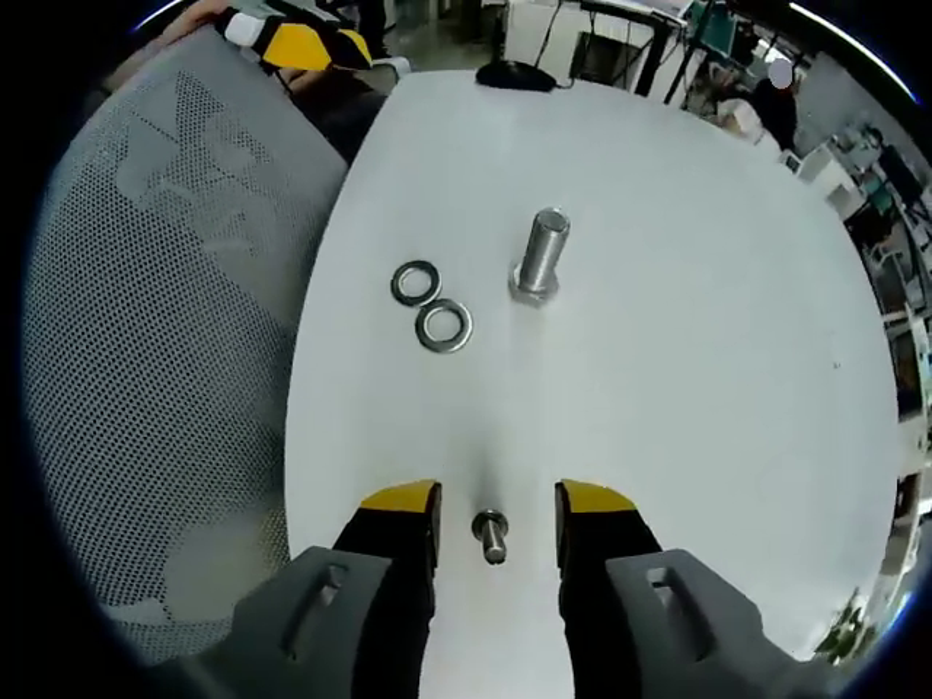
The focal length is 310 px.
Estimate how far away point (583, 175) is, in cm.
25.4
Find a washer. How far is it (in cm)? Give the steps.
Pixel: (444, 305)
Edges: (415, 326), (472, 326)
Span in pixels = 472 − 415 = 57 px
True span ≈ 3.7 cm
Depth = focal length × true span / span in pixels = 310 × 3.7 / 57 = 20.1 cm
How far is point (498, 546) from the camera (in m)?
0.113
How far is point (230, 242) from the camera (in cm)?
15.2
